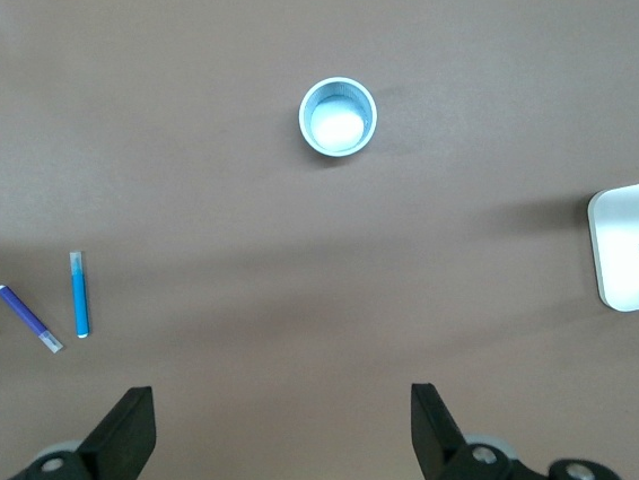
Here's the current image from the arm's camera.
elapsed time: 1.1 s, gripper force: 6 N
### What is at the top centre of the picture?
It is a round, open container that looks like a light blue cup.

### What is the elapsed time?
1.1 s

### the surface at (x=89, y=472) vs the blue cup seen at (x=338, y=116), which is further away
the blue cup seen at (x=338, y=116)

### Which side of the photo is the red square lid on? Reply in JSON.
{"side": "right", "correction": "the object there is white with rounded corners, not a red square"}

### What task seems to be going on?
The gripper may be about to pick up the pens, perhaps to put them in a container.

